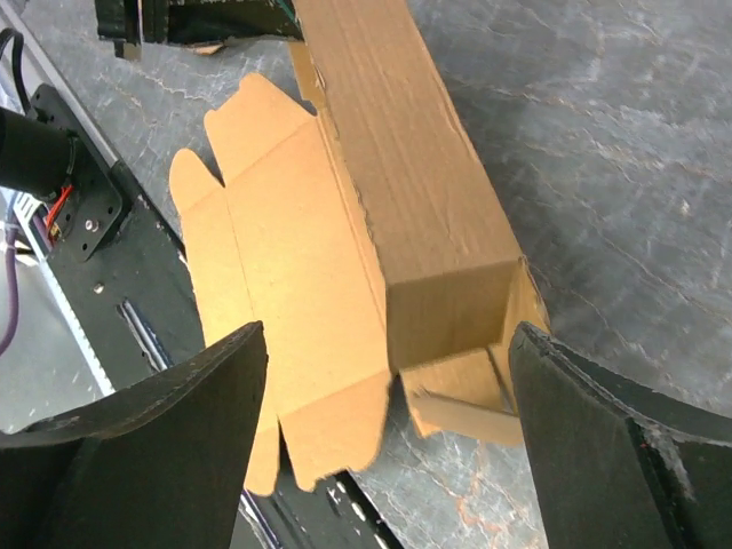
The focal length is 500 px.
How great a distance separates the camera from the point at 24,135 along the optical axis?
40.7 centimetres

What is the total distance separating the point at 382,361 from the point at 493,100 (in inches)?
6.32

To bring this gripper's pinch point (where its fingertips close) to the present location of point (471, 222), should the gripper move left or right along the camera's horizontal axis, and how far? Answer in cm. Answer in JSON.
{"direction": "right", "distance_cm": 2.9}

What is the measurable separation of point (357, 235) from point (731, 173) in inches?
7.53

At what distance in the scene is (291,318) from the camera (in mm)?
307

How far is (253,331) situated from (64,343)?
1.218 feet

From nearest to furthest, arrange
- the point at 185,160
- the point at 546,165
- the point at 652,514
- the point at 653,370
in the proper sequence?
the point at 652,514 → the point at 653,370 → the point at 546,165 → the point at 185,160

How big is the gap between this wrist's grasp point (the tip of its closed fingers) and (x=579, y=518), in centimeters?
7.3

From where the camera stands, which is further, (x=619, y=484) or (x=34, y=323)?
(x=34, y=323)

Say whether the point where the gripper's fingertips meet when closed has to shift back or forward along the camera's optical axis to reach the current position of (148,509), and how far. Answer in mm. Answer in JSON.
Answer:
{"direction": "back", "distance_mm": 71}

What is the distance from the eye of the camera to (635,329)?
226 millimetres

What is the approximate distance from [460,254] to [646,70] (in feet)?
0.545

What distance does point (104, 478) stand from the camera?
67 millimetres

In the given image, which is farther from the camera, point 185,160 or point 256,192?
point 185,160

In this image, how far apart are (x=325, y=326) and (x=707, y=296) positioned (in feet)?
0.646

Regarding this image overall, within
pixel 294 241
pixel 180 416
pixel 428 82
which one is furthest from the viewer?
pixel 294 241

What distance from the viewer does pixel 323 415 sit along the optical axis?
0.287m

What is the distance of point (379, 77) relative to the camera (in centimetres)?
19.1

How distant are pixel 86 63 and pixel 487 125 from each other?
0.409 meters

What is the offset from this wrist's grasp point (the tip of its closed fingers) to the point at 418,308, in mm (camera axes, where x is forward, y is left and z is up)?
(16, -11, 6)

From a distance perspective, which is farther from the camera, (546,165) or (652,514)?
(546,165)

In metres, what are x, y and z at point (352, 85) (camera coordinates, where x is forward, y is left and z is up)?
(0.190, 0.005, 0.073)

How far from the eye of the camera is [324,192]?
31.3cm

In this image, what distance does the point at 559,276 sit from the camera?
0.246 metres

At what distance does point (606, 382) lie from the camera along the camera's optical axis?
0.304 ft

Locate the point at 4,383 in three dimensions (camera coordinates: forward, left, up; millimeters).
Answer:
(464, 329, -100)

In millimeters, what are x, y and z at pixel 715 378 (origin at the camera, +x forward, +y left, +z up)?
(208, -154, -46)
